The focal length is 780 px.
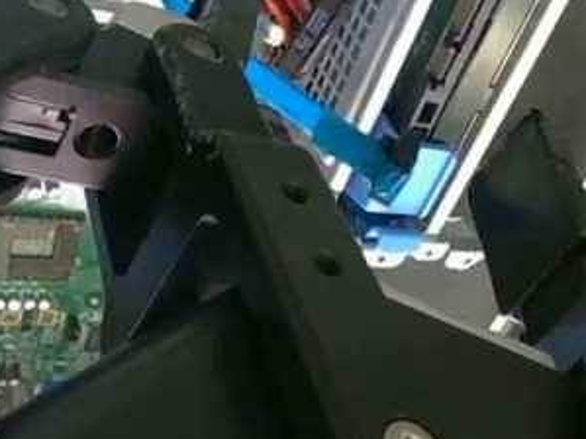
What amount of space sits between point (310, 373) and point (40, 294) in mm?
375

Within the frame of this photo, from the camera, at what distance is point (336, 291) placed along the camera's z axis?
0.256 feet

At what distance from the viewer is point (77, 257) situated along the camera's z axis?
16.22 inches

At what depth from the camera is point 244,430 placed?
70 millimetres

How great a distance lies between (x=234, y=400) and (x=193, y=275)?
0.084 ft

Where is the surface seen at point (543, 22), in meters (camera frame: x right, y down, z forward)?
(0.073, -0.057, 0.219)

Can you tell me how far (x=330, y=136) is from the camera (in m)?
0.180

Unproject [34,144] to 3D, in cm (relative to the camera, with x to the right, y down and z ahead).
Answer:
(-3.3, -1.0, 10.1)

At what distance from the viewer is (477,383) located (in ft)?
0.281

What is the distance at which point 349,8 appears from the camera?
0.809ft

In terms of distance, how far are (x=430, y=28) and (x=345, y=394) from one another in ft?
0.567

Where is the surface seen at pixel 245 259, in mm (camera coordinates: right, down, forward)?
(-5, 4, 83)

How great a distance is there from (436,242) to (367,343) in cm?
19.6

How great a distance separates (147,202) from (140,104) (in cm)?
1.4

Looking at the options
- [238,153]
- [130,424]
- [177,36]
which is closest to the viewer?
[130,424]

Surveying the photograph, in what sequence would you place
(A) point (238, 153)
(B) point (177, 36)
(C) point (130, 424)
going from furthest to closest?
(B) point (177, 36)
(A) point (238, 153)
(C) point (130, 424)

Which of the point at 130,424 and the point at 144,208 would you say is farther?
the point at 144,208

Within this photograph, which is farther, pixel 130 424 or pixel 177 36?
pixel 177 36

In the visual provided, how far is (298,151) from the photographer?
95 millimetres

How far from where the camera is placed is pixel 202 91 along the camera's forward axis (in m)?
0.102

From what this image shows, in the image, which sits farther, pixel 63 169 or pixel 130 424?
pixel 63 169

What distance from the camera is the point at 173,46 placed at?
0.353 ft

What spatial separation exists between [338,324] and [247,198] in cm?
1.8
